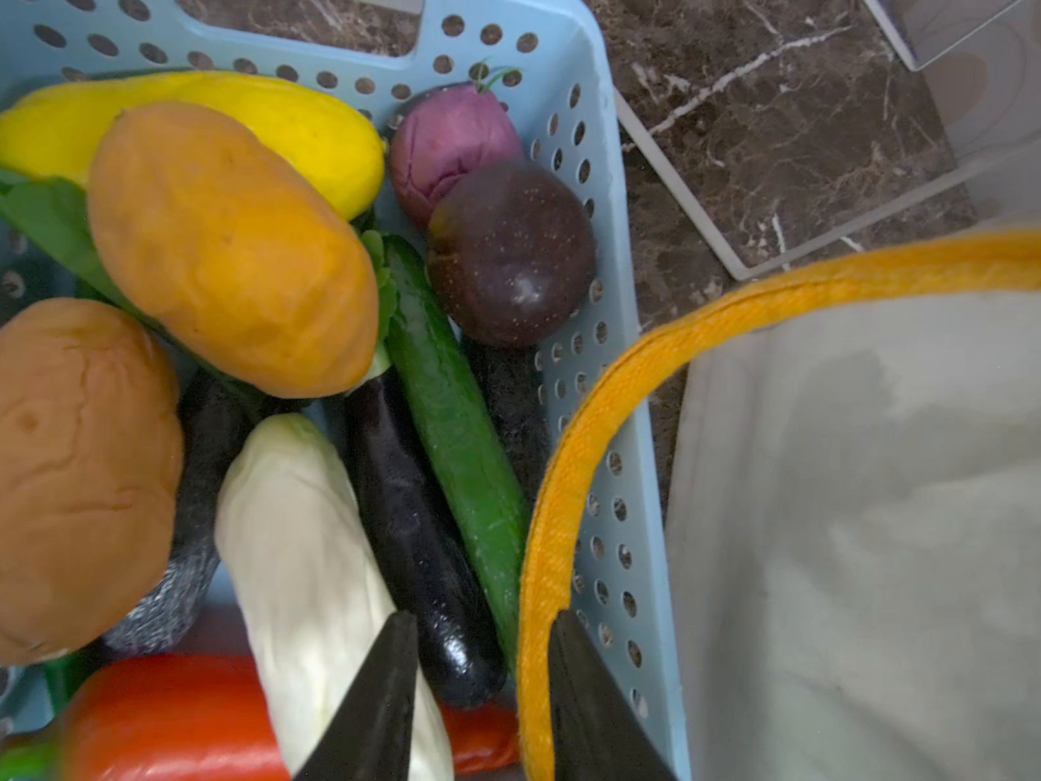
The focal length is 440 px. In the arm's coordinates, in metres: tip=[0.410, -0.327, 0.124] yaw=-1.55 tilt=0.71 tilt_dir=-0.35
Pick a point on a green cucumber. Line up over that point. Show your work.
Green cucumber: pixel (470, 462)
Spot straight below the gripper: (419, 576)
Error right in the image ≈ 0.017 m
Error up in the image ≈ 0.038 m
Image right, in the arm's axes = (cos(yaw), sin(yaw)) = (cos(-1.55), sin(-1.55)) = (0.021, -1.000)
Image up, in the arm's axes = (-sin(yaw), cos(yaw)) = (1.000, 0.021)
Move = error right * image right + error up * image up = 0.017 * (0.021, -1.000) + 0.038 * (1.000, 0.021) = (0.038, -0.016) m
Goal = tip + move = (0.410, -0.327) + (0.038, -0.016) = (0.448, -0.343) m
Length of the move = sqrt(0.038^2 + (-0.016)^2) = 0.041 m
Already lined up (within 0.02 m)? 0.041 >= 0.02, so no
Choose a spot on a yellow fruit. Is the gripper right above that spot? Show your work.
Yellow fruit: pixel (232, 253)
Spot straight below the gripper: (419, 576)
Error right in the image ≈ -0.057 m
Error up in the image ≈ 0.083 m
Image right, in the arm's axes = (cos(yaw), sin(yaw)) = (cos(-1.55), sin(-1.55)) = (0.021, -1.000)
Image up, in the arm's axes = (-sin(yaw), cos(yaw)) = (1.000, 0.021)
Move = error right * image right + error up * image up = -0.057 * (0.021, -1.000) + 0.083 * (1.000, 0.021) = (0.082, 0.059) m
Goal = tip + move = (0.410, -0.327) + (0.082, 0.059) = (0.492, -0.268) m
Length of the move = sqrt(0.082^2 + 0.059^2) = 0.101 m
Lined up (within 0.02 m)? 0.101 >= 0.02, so no
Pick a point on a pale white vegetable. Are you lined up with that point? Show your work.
Pale white vegetable: pixel (297, 557)
Spot straight below the gripper: (419, 576)
Error right in the image ≈ -0.041 m
Error up in the image ≈ 0.011 m
Image right, in the arm's axes = (cos(yaw), sin(yaw)) = (cos(-1.55), sin(-1.55)) = (0.021, -1.000)
Image up, in the arm's axes = (-sin(yaw), cos(yaw)) = (1.000, 0.021)
Move = error right * image right + error up * image up = -0.041 * (0.021, -1.000) + 0.011 * (1.000, 0.021) = (0.010, 0.041) m
Goal = tip + move = (0.410, -0.327) + (0.010, 0.041) = (0.420, -0.286) m
Length of the move = sqrt(0.010^2 + 0.041^2) = 0.042 m
Lined up (within 0.02 m)? 0.042 >= 0.02, so no
